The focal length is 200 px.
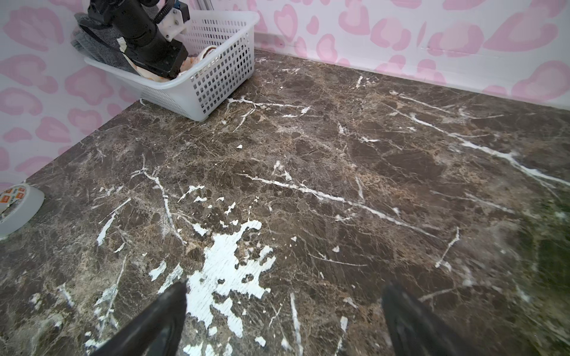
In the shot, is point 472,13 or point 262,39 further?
point 262,39

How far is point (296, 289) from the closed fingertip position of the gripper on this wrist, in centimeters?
14.5

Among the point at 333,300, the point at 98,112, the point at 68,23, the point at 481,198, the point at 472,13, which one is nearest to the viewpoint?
the point at 333,300

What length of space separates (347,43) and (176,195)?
45.8cm

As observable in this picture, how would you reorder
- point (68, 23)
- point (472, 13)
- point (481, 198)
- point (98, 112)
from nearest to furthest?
1. point (481, 198)
2. point (472, 13)
3. point (68, 23)
4. point (98, 112)

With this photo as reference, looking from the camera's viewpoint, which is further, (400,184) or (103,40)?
(103,40)

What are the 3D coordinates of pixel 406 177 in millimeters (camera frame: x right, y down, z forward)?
(169, 0, 273)

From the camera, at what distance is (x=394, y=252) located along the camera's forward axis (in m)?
0.226

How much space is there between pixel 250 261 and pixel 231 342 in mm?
75

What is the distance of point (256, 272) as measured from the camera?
0.785 feet

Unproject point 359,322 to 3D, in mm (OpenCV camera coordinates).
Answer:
(76, 133, 197)

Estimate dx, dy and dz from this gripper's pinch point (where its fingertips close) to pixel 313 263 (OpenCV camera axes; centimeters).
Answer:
(3.7, 4.3, 14.0)

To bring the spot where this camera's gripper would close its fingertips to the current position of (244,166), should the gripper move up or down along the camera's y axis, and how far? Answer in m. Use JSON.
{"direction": "up", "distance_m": 0.069}

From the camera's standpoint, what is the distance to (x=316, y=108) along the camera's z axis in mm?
384

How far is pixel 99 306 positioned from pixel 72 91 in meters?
0.491

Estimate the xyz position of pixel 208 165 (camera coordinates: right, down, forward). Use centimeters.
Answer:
(-13.0, -2.1, 34.9)

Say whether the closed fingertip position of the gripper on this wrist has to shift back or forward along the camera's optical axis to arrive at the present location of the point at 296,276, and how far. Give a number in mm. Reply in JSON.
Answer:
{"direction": "forward", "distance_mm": 135}

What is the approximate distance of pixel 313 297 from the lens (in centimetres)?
21.5

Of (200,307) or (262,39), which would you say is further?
(262,39)

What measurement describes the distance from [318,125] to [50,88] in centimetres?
59.8

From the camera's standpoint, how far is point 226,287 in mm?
236

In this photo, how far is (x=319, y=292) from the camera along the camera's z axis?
0.217 meters

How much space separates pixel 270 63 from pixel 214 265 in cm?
46.1

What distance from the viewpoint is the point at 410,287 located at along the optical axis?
205 millimetres

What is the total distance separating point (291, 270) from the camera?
0.767 ft

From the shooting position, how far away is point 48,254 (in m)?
0.303

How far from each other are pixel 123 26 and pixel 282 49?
0.361 meters
